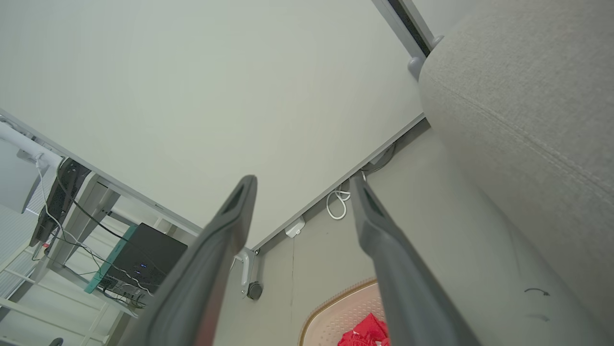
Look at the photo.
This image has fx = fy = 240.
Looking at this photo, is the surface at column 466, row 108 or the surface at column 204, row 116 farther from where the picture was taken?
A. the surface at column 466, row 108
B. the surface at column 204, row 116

B.

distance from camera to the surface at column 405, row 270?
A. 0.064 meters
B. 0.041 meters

A.

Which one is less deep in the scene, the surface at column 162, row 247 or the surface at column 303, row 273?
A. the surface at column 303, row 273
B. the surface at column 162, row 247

A.

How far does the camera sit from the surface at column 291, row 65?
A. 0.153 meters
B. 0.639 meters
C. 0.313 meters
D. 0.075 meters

B.

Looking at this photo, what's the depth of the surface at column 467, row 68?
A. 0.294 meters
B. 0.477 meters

A.

